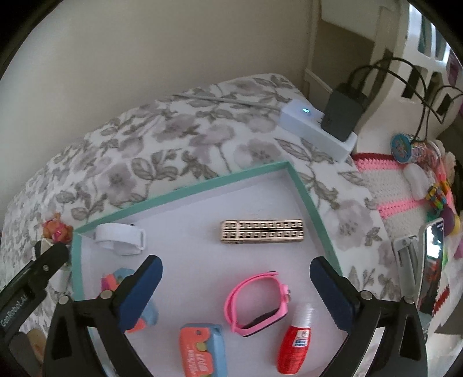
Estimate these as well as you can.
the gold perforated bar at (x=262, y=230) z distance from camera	16 cm
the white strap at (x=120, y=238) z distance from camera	15 cm
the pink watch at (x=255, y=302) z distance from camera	15 cm
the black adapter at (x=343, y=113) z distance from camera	16 cm
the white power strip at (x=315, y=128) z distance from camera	20 cm
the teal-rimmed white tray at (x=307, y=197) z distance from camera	17 cm
